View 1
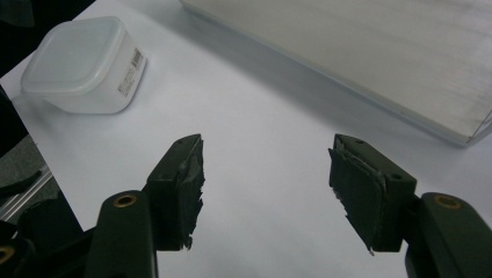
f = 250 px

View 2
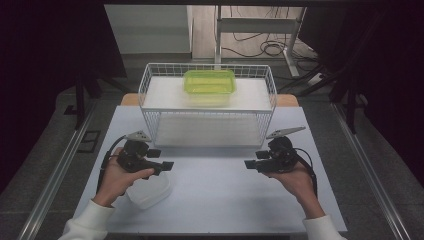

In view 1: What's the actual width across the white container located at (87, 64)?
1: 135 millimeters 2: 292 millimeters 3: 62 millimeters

1

